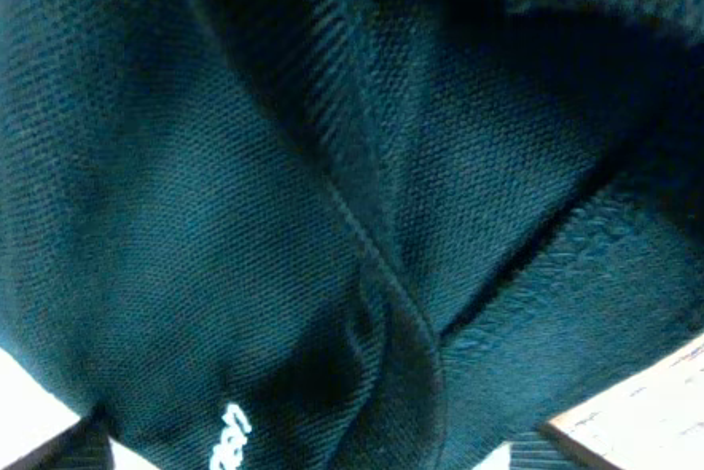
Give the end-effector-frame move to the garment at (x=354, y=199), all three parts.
Right: 0.4 cm, up: 4.9 cm and back: 0.8 cm.

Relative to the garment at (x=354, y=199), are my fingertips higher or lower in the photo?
Lower.

